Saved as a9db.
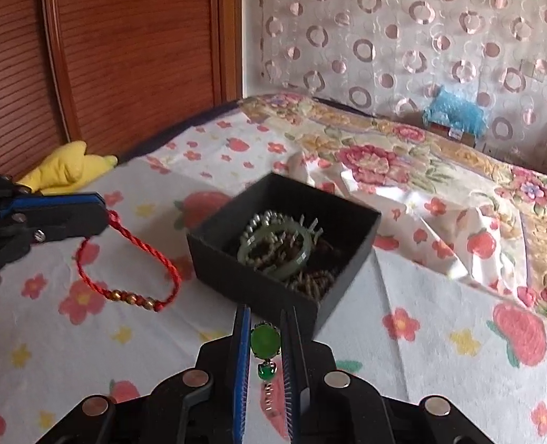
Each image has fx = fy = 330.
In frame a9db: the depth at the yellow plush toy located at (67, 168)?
57.5 centimeters

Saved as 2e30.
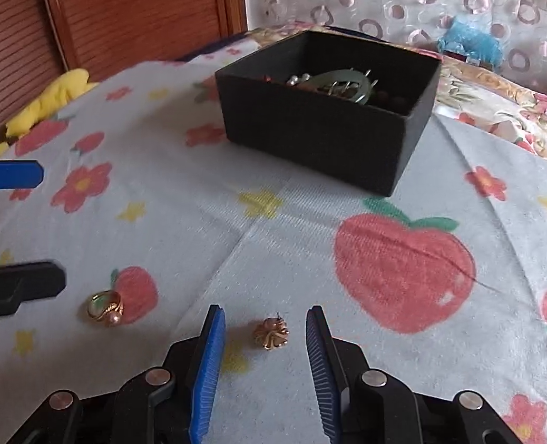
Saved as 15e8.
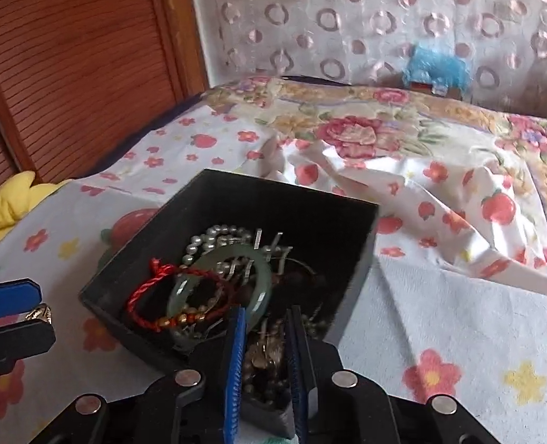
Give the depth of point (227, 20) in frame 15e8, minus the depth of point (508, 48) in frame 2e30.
52.5 centimeters

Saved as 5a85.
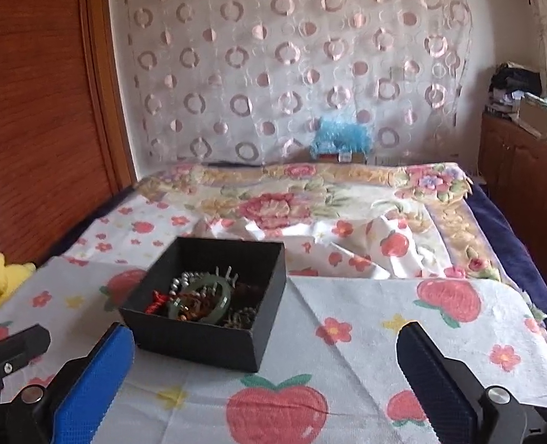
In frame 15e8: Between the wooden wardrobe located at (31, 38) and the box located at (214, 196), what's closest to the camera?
the box

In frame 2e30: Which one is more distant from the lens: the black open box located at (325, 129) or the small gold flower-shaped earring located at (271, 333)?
the black open box

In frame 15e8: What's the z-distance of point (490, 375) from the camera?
14.3 centimeters

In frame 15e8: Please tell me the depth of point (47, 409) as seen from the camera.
15.0 centimeters

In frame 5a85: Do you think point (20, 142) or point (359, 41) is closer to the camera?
point (20, 142)

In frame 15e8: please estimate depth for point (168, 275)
20.8 centimeters

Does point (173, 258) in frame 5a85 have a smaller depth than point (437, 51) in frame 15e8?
yes

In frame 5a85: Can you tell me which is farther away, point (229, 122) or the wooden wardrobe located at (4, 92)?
point (229, 122)

